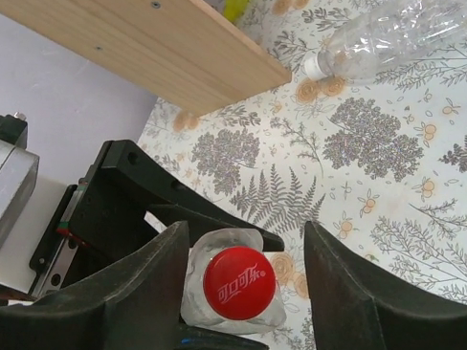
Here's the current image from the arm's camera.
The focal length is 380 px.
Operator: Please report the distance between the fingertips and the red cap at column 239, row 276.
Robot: Looks like 0.020 m.
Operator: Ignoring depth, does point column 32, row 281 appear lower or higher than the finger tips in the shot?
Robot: Point column 32, row 281 is lower in the shot.
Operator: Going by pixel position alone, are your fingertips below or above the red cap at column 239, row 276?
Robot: The fingertips appear above the red cap at column 239, row 276 in the frame.
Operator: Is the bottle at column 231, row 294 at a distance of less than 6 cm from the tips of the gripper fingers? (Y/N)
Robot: Y
